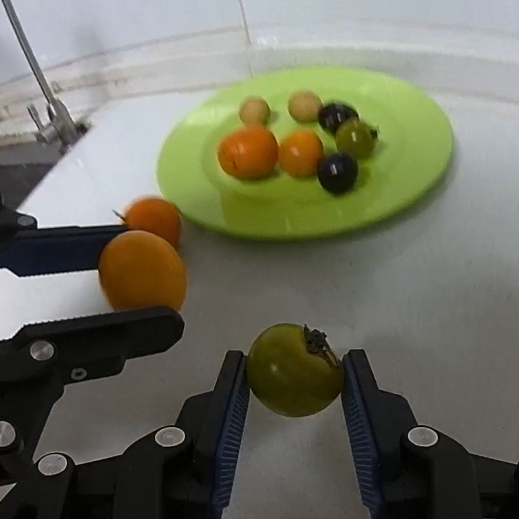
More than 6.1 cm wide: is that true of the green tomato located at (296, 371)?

No.

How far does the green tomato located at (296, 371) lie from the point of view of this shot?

10.3 cm.

